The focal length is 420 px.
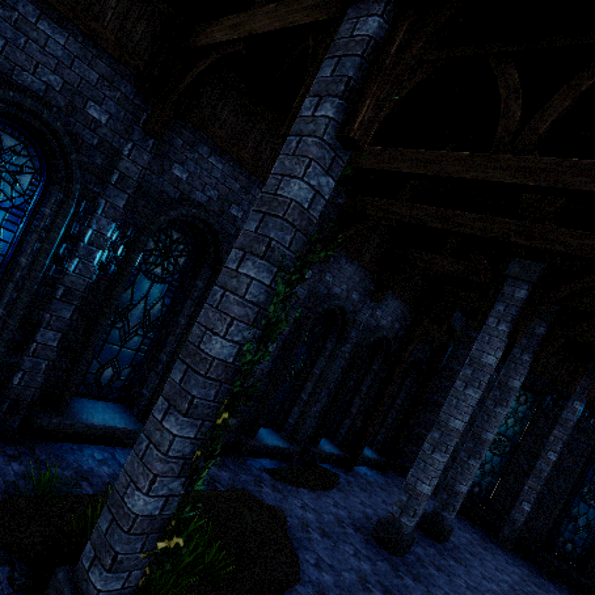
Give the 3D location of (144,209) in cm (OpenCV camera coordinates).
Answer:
(-254, -146, 675)

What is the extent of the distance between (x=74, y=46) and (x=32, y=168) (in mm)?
1729

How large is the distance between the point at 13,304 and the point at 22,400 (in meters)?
1.63

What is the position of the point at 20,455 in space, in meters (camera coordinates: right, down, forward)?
(-4.26, 2.43, 5.92)

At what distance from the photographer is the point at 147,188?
6682 millimetres

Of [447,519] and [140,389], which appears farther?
[447,519]

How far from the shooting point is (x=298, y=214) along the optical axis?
12.8 ft

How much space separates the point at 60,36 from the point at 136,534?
19.7 ft

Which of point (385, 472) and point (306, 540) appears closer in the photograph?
point (306, 540)

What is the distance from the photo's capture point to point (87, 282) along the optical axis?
6.33 metres

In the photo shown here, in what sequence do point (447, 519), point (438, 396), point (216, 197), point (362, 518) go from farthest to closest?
point (438, 396) → point (447, 519) → point (362, 518) → point (216, 197)

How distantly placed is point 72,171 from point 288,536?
24.0 ft

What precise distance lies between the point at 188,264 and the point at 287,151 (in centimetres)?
468

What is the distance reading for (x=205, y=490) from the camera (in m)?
7.79

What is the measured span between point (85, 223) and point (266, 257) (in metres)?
3.84

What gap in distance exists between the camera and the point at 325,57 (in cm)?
414

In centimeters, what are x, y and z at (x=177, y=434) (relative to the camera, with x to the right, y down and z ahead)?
(-109, 124, 365)

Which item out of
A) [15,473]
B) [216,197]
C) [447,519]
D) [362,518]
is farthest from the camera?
[447,519]

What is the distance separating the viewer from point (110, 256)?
655 cm

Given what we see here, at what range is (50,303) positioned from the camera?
19.8 ft

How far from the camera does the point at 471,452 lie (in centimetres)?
1220

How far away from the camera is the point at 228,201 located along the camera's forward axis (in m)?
7.92
